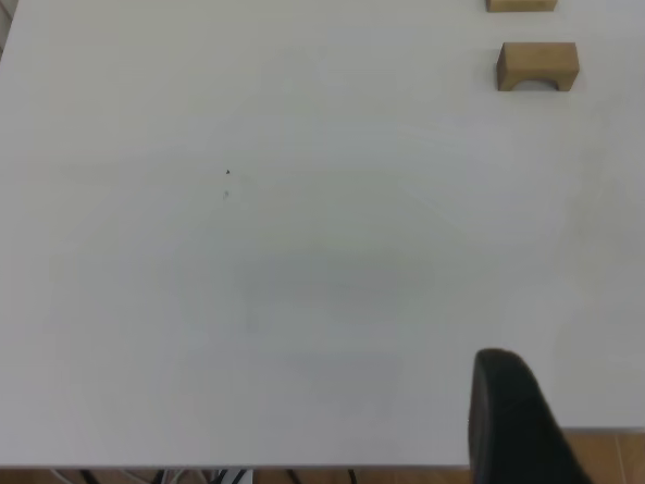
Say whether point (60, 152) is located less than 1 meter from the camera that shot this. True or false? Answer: true
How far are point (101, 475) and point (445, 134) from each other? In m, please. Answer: About 1.038 meters, straight-line.
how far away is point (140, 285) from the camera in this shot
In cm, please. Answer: It's 50.8 centimeters away.
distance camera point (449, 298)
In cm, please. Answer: It's roughly 49.4 centimeters from the lens.
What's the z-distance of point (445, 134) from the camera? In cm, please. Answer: Looks like 56.1 centimeters.
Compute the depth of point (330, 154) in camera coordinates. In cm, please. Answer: The camera is 55.5 centimeters from point (330, 154).
